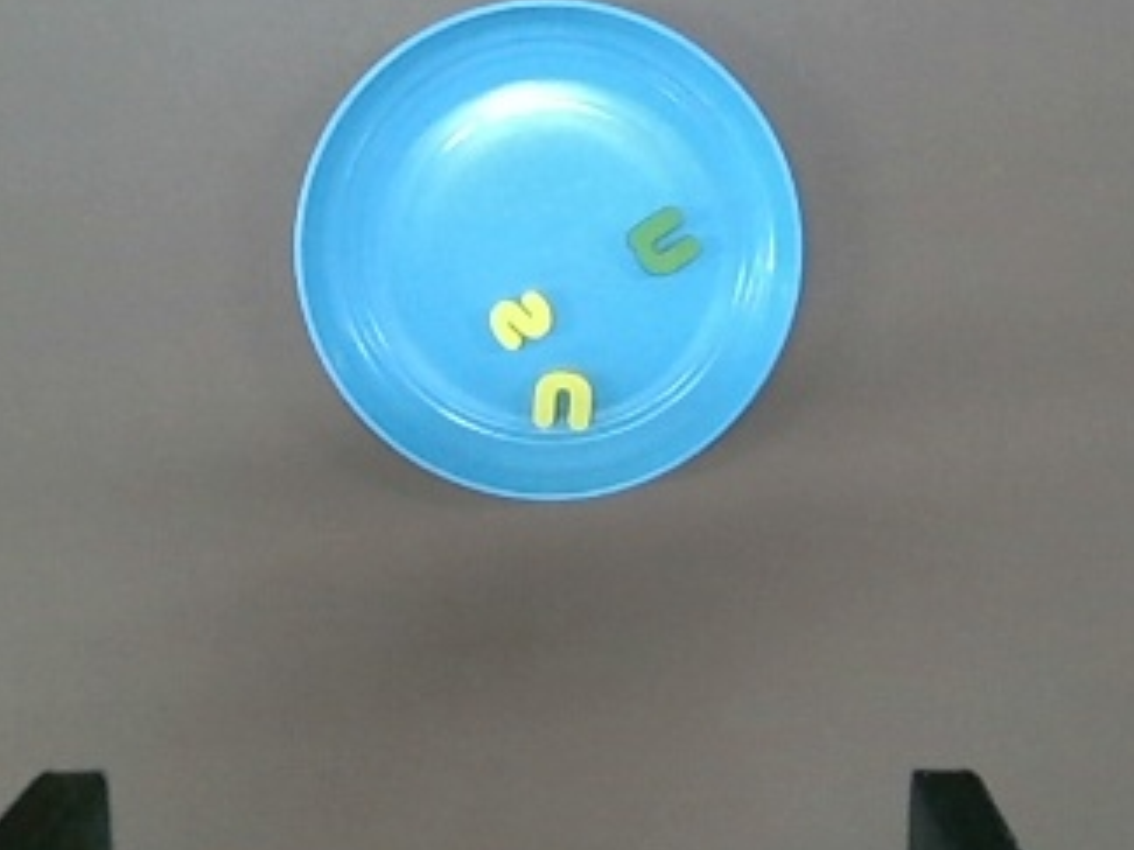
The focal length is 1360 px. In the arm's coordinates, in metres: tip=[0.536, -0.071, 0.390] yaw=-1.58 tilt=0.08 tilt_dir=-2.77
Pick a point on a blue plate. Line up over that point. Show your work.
Blue plate: at (554, 236)
Where the gripper would land: (543, 284)
Gap right in the image ≈ 0.005 m
Gap up in the image ≈ 0.020 m
Image right, in the arm's axes = (cos(yaw), sin(yaw)) = (cos(-1.58), sin(-1.58)) = (-0.009, -1.000)
Image up, in the arm's axes = (-sin(yaw), cos(yaw)) = (1.000, -0.009)
Move = gap right * image right + gap up * image up = 0.005 * (-0.009, -1.000) + 0.020 * (1.000, -0.009) = (0.020, -0.005) m
New position = tip + move = (0.536, -0.071) + (0.020, -0.005) = (0.556, -0.076) m
Length of the move = sqrt(0.020^2 + (-0.005)^2) = 0.021 m
Lined up to begin with (within 0.02 m)? 0.021 >= 0.02, so no
